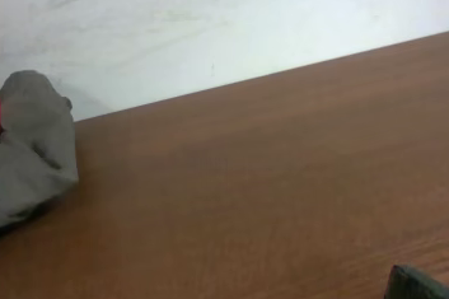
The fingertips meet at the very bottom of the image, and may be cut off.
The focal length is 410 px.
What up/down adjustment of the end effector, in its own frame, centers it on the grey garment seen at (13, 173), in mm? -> 120 mm down
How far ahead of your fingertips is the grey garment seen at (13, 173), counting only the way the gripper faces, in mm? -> around 258 mm
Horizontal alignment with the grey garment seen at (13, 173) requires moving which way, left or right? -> left
